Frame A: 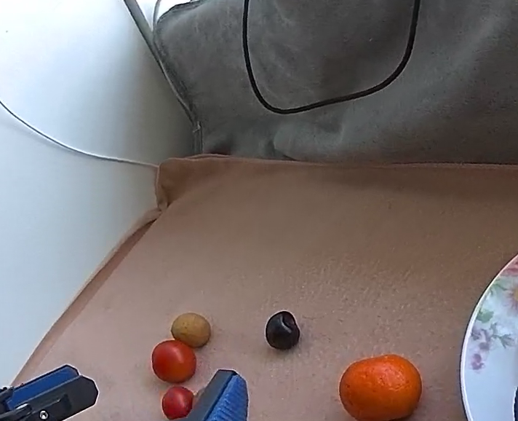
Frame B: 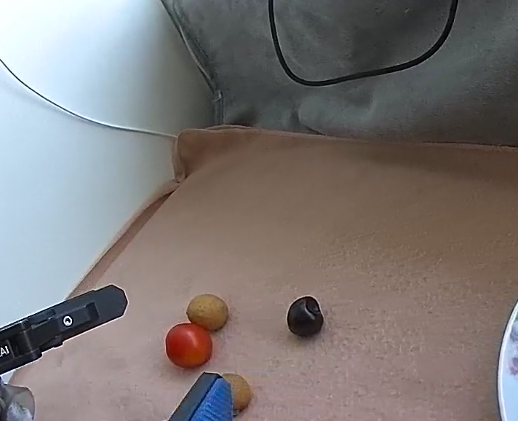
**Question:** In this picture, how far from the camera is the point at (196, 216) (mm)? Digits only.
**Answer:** 460

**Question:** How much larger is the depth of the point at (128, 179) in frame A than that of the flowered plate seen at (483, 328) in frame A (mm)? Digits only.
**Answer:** 339

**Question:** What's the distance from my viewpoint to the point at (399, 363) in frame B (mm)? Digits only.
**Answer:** 224

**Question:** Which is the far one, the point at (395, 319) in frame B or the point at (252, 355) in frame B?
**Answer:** point at (252, 355) in frame B

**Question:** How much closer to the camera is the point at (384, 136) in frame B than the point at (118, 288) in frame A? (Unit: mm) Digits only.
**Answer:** 112

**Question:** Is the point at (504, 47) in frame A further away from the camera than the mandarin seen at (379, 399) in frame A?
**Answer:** yes

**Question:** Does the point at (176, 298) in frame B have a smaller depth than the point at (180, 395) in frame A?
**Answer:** no

